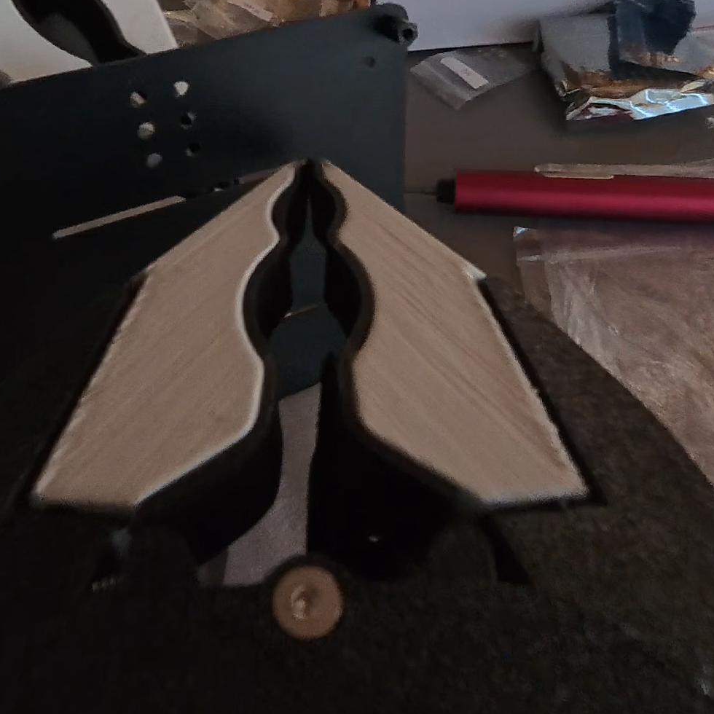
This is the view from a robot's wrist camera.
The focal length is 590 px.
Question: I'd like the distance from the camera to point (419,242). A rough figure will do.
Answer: I'd estimate 0.10 m.

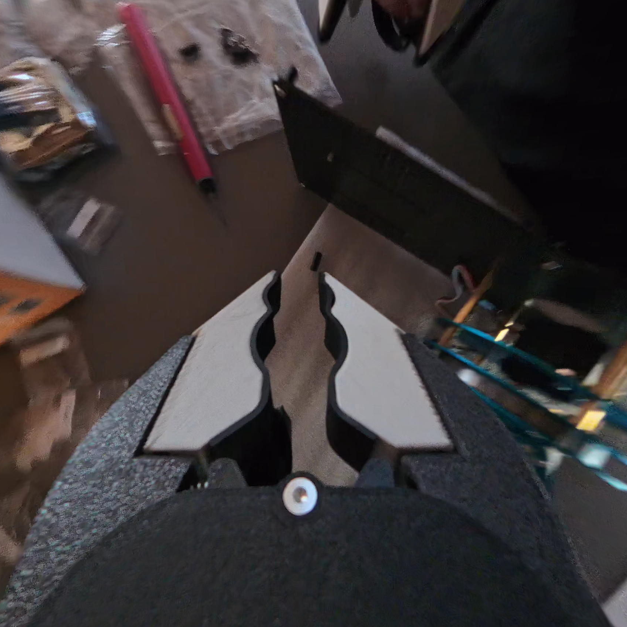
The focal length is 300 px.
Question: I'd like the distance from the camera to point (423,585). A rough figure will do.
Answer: I'd estimate 0.04 m.

